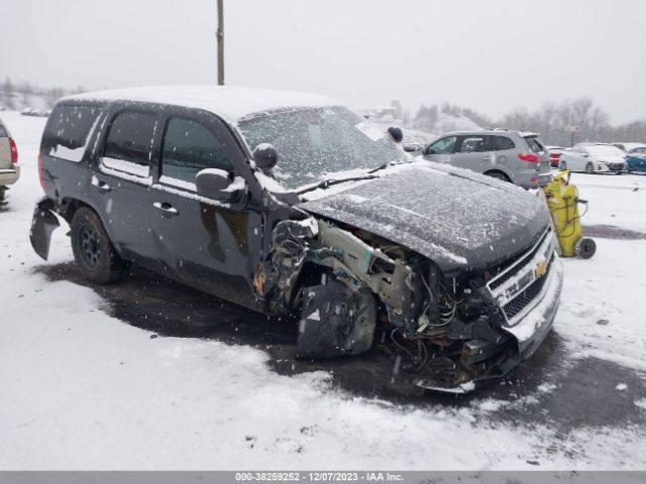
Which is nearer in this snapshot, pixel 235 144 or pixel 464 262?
pixel 464 262

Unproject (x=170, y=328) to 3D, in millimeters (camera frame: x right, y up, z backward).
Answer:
(-1285, -725, -4324)

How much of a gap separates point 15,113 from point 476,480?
71.0 meters

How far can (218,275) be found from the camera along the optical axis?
4.04m

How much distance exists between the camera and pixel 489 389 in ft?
11.0

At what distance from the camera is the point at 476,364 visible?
130 inches

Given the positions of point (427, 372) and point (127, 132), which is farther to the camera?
point (127, 132)

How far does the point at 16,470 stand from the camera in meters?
2.63

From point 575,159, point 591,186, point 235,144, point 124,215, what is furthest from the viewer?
point 575,159

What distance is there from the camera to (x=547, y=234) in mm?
3998

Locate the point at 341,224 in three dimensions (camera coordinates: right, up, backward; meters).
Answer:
(0.12, 0.12, -3.43)

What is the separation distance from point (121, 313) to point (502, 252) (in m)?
3.34

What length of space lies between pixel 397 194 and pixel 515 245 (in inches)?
35.3

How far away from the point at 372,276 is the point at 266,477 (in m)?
1.34

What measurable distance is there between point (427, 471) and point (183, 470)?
124 centimetres

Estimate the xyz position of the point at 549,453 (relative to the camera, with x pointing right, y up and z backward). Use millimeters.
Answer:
(1202, -1122, -2730)

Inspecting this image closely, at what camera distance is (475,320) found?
309 cm

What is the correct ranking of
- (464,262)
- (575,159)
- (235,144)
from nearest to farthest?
(464,262) < (235,144) < (575,159)

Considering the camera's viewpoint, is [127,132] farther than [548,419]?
Yes

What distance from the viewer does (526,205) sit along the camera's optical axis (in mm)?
3844

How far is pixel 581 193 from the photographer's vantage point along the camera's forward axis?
13.0m

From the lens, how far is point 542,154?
1089 cm

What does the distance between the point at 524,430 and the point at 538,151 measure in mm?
9104
